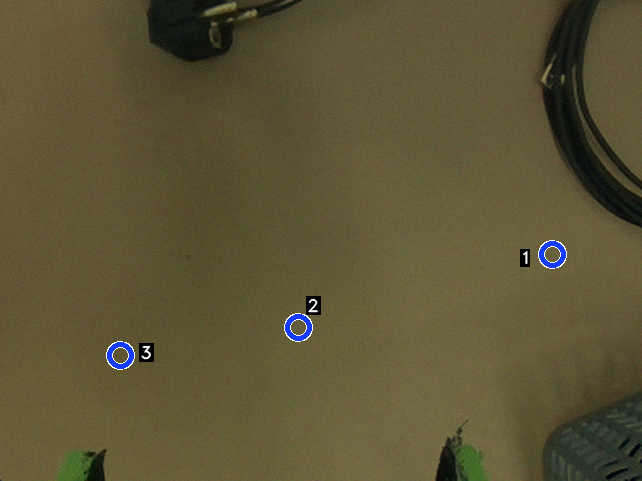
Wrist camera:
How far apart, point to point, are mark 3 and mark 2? 96 mm
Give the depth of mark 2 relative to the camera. 317 mm
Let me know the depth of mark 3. 313 mm
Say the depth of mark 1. 323 mm
